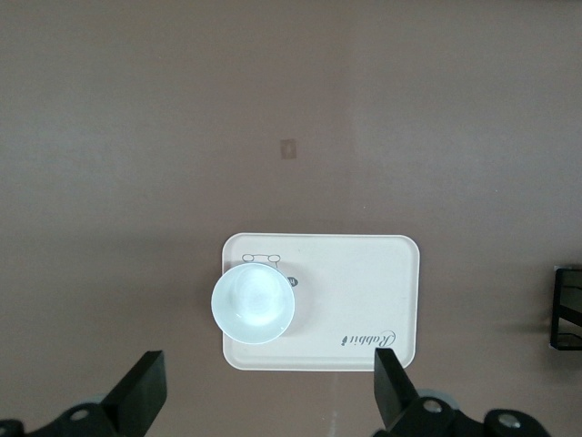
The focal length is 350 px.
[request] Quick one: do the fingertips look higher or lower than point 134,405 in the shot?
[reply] higher
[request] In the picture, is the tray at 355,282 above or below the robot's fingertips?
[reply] above
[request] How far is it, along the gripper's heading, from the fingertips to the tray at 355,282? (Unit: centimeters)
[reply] 38.9
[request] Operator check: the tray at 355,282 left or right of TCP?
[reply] right
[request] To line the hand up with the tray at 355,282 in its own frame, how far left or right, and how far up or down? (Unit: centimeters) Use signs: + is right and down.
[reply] 10.6, 6.7
